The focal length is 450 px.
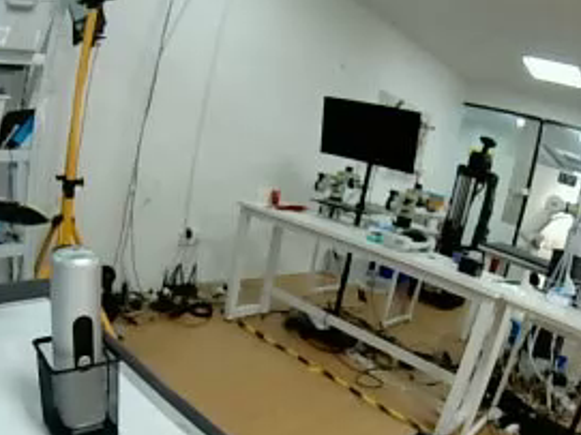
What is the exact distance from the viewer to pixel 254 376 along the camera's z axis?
6.983ft

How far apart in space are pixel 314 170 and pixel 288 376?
2105 millimetres

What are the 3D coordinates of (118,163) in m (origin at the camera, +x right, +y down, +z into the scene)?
(-1.031, -0.358, 2.609)

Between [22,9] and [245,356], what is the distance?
2009 millimetres

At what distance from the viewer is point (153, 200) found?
2834 mm

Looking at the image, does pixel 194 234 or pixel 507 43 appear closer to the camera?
pixel 194 234

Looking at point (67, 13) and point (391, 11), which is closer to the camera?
point (67, 13)

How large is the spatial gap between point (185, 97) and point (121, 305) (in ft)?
4.532

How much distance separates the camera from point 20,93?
1.947m

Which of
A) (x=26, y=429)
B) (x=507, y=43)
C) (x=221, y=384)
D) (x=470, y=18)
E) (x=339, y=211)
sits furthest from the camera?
(x=507, y=43)

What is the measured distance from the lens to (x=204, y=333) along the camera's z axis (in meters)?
2.531

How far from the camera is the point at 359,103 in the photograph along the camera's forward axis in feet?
8.289

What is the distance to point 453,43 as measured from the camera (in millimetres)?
4346

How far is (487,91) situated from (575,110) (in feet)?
3.944

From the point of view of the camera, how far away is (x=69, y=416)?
0.370m

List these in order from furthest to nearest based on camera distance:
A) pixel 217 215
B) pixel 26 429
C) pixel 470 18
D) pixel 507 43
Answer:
pixel 507 43, pixel 470 18, pixel 217 215, pixel 26 429

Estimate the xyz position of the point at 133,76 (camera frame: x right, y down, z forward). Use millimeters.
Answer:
(-934, -891, 2550)

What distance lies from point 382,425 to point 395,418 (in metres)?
0.111

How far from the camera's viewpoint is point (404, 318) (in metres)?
3.348

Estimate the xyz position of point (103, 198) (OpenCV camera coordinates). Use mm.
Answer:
(-1119, -154, 2580)

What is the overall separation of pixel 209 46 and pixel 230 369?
81.82 inches

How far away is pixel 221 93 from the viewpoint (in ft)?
9.991

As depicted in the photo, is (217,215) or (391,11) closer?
(217,215)
